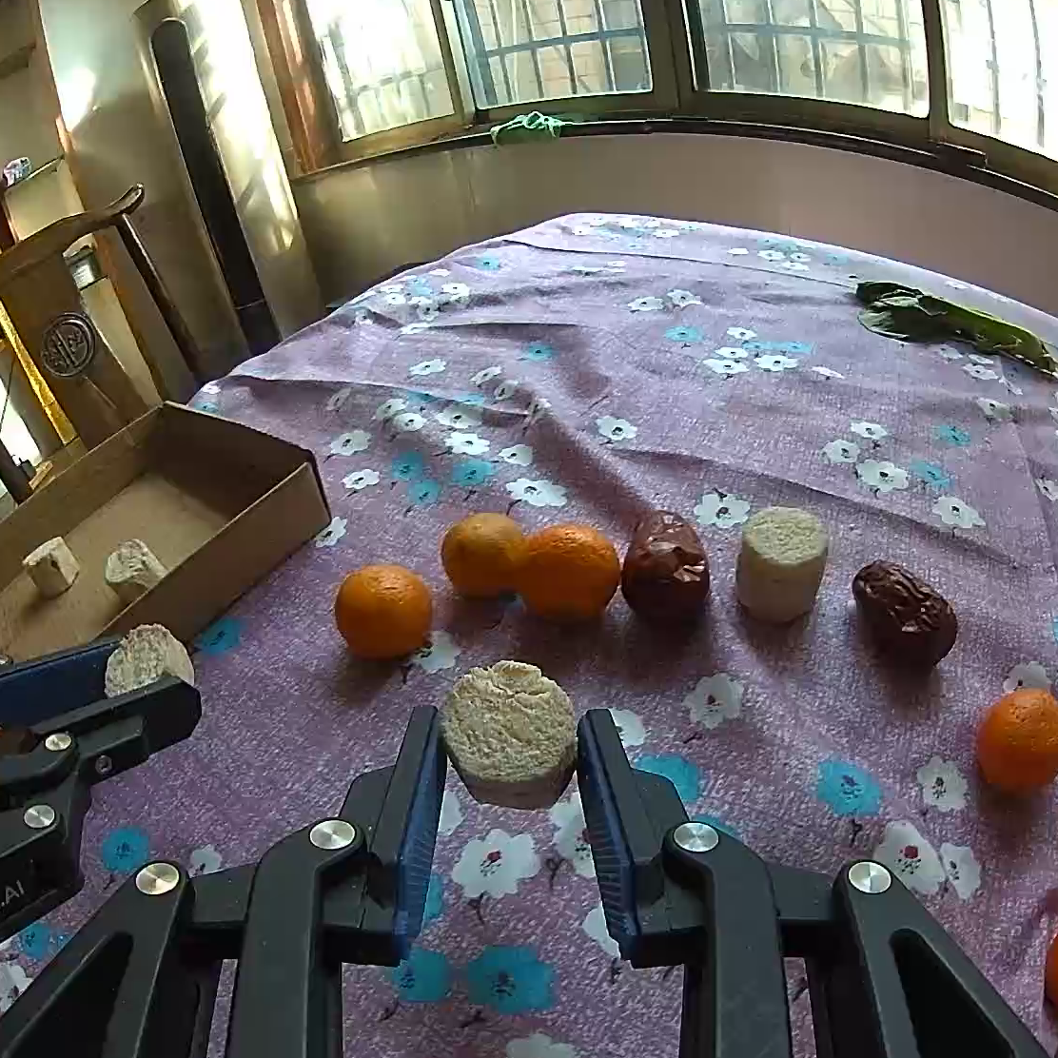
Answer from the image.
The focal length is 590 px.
Query: Which side, right or left, should the arm veer to deliberately nudge the cardboard box at (220, 497)?
Result: left
Query: Which way does the cardboard box at (220, 497) travel if it's shoved outward, away from the photo's middle, right or left?
Result: left
